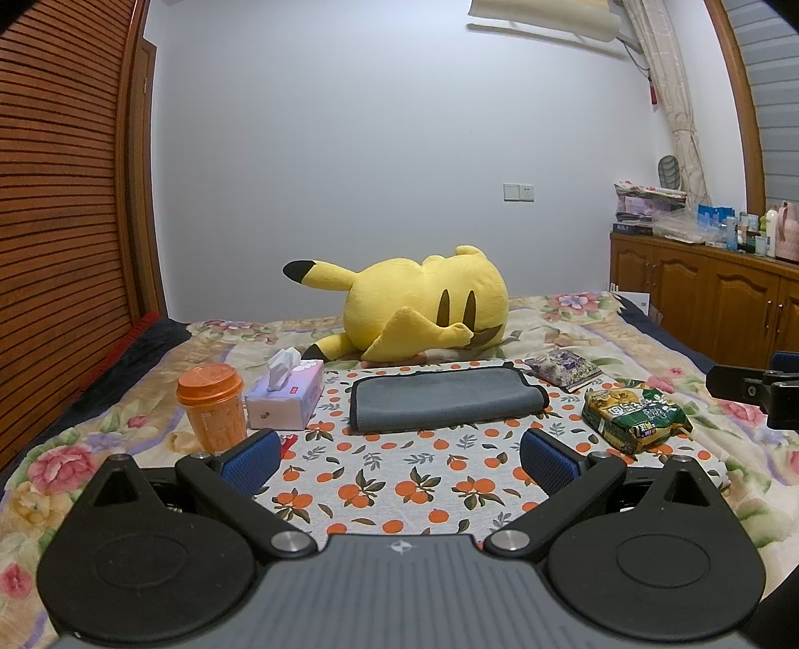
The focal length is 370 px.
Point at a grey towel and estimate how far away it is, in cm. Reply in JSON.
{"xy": [444, 399], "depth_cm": 57.7}
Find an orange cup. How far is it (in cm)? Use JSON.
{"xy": [212, 405], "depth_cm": 36.7}
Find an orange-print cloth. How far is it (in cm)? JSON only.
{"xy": [399, 479], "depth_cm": 42.1}
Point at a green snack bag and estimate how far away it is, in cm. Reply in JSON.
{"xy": [634, 411], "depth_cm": 44.7}
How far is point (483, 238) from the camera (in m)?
1.865
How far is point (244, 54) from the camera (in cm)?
141.8
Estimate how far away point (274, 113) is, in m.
1.565
